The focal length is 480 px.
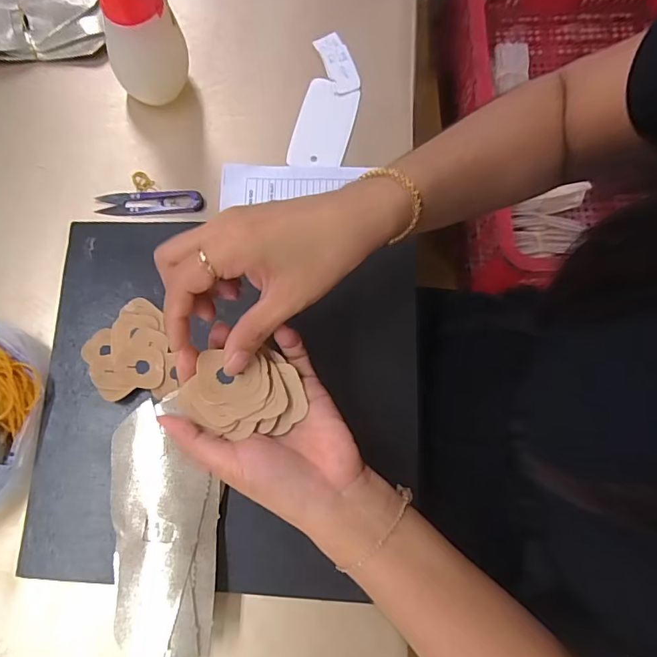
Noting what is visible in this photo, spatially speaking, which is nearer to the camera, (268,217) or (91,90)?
(268,217)

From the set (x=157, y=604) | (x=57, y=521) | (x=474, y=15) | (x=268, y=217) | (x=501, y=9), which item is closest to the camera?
(x=268, y=217)

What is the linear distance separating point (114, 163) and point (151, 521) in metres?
0.336

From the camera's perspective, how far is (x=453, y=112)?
0.953 meters

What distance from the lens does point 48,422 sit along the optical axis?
359 millimetres

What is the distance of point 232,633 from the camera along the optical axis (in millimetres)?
346

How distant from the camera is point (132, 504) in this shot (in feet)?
1.078

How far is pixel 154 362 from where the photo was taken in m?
0.374

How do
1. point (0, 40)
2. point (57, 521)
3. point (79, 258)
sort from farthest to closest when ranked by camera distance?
1. point (0, 40)
2. point (79, 258)
3. point (57, 521)

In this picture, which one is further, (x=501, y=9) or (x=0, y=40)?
(x=501, y=9)

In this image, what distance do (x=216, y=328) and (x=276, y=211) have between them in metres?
0.083

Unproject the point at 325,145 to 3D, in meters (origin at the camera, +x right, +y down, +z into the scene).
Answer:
(-0.008, -0.172, 0.482)

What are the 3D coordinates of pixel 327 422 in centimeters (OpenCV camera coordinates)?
(-0.3, 5.8, 29.4)

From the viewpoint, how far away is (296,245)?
26.4 cm

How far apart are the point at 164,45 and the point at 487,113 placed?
0.288 metres

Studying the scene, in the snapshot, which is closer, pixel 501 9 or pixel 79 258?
pixel 79 258

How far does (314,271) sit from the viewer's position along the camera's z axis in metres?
0.270

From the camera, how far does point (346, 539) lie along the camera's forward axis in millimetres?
277

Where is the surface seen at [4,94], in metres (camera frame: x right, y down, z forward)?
(-0.331, -0.236, 0.466)

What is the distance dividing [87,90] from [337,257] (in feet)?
1.243

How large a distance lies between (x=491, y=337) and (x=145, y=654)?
381mm

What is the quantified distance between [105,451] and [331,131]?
361 mm

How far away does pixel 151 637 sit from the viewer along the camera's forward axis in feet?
0.985
